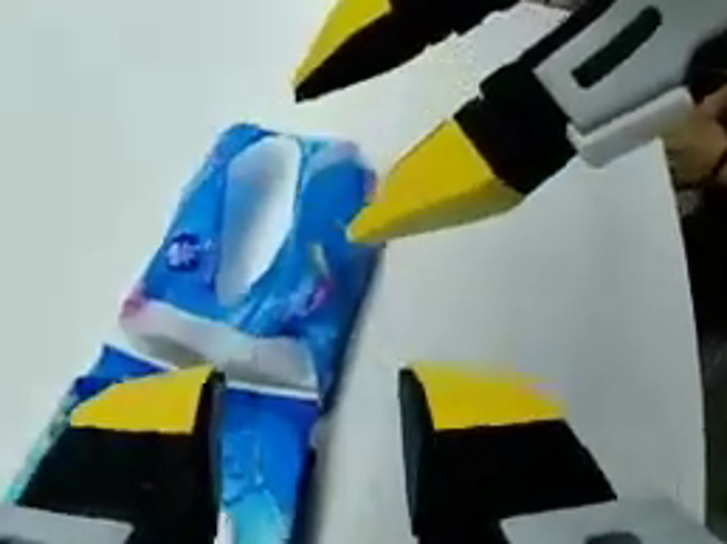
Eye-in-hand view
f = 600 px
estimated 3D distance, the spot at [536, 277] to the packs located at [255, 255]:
16.8 centimeters
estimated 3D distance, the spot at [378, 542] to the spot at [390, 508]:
1.7 centimeters
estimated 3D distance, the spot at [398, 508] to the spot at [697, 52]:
22.2 centimeters
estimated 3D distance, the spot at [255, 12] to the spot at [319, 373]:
32.6 centimeters
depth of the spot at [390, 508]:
26.0 centimeters
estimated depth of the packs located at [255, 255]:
25.6 centimeters
